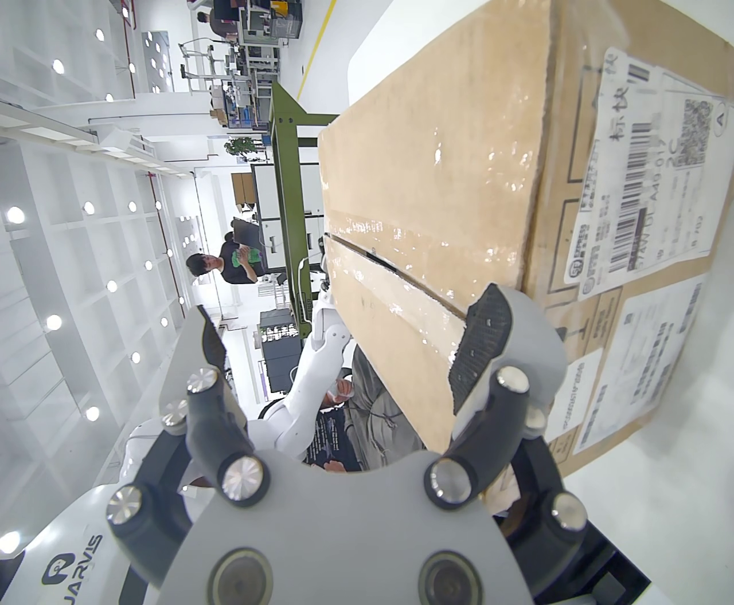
Query: Do you think the box at pixel (437, 188) or the spot at pixel (71, 98) is closer to the camera?
Result: The box at pixel (437, 188) is in front.
Query: Depth to the spot at pixel (487, 401), please. I need it in inches.
Result: 3 inches, roughly.
Query: Depth reading at the spot at pixel (378, 448)? I need it in inches.
Result: The spot at pixel (378, 448) sits about 33 inches away.
Query: Please tell me the depth of the spot at pixel (422, 231) as seen from the camera. I need it in inches.
Result: 6 inches.
Query: Depth check: which is nearer the camera, the spot at pixel (236, 128) or the spot at pixel (541, 224)?
Result: The spot at pixel (541, 224).
Query: Need depth of the spot at pixel (204, 196) from the camera. I need it in inches.
Result: The camera is 238 inches from the spot at pixel (204, 196).
Query: Give an estimate of the distance between the box at pixel (437, 188) and the spot at pixel (236, 128). I need it in inches.
Result: approx 241 inches
